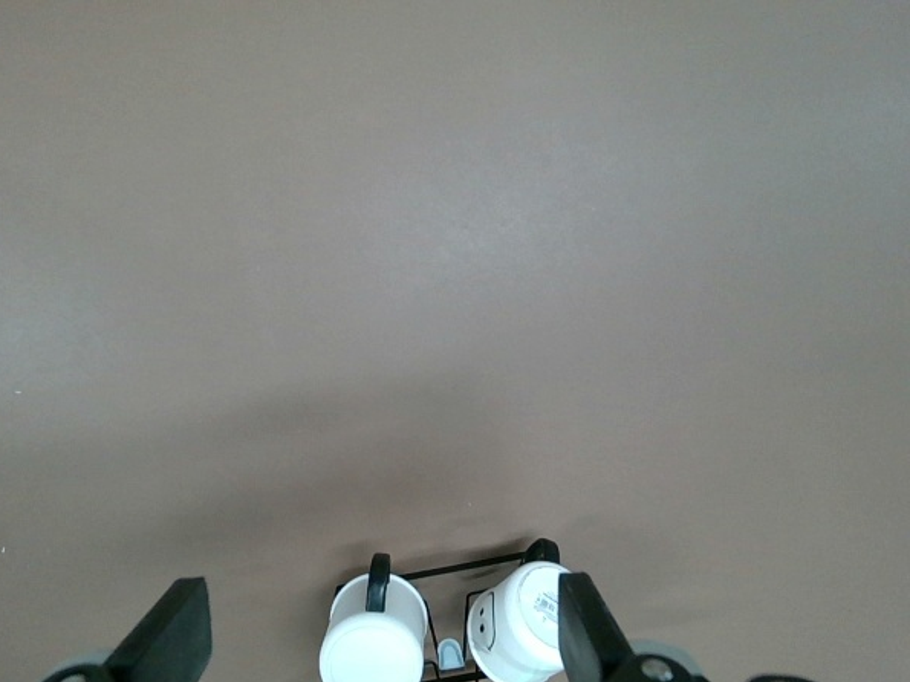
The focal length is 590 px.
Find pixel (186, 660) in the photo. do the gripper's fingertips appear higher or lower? Higher.
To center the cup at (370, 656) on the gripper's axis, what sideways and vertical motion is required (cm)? 2.9 centimeters left / 20.5 centimeters down.
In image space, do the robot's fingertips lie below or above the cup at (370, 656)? Above.
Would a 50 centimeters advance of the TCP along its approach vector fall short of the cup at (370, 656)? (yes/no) No
